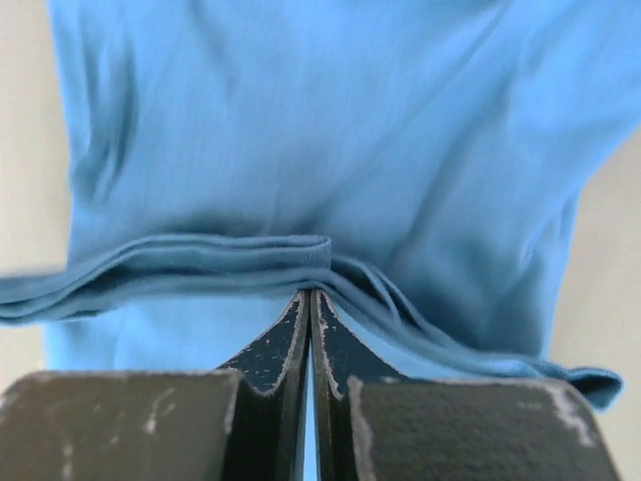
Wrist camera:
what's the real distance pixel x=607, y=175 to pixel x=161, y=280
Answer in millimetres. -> 199
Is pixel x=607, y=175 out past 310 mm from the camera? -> No.
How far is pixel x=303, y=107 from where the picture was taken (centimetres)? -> 16.1
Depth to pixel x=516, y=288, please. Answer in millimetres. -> 167
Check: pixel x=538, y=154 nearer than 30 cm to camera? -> Yes.
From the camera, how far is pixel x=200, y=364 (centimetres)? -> 18.0
